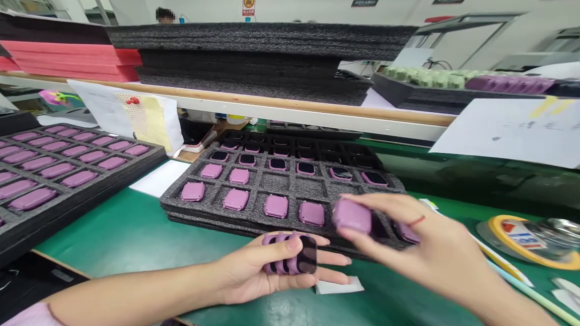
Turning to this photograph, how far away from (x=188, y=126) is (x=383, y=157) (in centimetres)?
92.7

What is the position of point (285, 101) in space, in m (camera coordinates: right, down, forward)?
(-0.008, -0.138, 0.279)

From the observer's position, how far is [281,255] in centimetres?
16.3

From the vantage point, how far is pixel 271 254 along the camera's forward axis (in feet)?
0.54

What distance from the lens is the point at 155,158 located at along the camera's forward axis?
347 millimetres

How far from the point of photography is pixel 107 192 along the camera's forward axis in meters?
0.25

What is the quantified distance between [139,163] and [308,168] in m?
0.40

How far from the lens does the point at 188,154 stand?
417 millimetres

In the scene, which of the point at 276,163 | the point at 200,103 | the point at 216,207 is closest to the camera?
the point at 216,207

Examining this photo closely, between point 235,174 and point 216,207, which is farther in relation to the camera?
point 235,174

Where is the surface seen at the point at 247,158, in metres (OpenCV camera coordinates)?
(-0.102, -0.015, 0.375)

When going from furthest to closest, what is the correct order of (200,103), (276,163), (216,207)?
(276,163) > (200,103) > (216,207)

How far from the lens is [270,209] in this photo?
10.40 inches

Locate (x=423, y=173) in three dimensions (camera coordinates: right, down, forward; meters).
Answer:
(0.593, 0.059, 0.962)

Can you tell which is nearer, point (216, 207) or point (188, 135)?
point (216, 207)

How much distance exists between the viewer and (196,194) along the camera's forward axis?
0.811 feet

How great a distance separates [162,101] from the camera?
0.27 metres

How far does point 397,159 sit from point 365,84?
0.79 m

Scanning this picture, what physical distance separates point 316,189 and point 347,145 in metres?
0.25

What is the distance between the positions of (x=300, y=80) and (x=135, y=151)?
1.379ft

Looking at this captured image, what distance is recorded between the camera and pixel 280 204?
0.28 m

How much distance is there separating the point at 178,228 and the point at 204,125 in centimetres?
37.4
